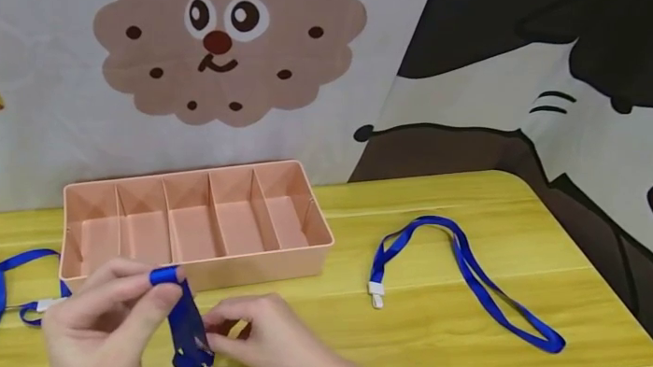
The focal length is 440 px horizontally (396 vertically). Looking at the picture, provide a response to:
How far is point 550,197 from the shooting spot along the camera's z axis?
29.18 inches

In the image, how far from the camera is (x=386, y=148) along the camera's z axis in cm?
65.8

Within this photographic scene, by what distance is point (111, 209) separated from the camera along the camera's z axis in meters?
0.558

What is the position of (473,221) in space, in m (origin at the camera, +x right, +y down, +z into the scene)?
(0.208, 0.064, 0.697)

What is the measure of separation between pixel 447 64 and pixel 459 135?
162 millimetres

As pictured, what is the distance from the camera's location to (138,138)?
506 mm

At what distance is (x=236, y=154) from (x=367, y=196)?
0.227 meters

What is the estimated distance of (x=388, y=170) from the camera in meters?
0.708

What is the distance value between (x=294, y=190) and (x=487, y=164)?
0.312 metres

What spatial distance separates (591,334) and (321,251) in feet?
1.095

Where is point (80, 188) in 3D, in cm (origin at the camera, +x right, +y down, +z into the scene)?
(-30.8, 0.3, 50.8)

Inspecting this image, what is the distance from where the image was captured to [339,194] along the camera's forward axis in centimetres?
69.6

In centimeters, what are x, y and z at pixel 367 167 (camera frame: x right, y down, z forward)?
(5.7, -2.5, 67.9)

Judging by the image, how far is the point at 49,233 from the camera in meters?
0.536

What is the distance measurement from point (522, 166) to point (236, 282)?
1.681 ft

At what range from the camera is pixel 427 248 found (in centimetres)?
63.9

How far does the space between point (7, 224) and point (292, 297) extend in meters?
0.411

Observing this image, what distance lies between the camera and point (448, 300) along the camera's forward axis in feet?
1.903
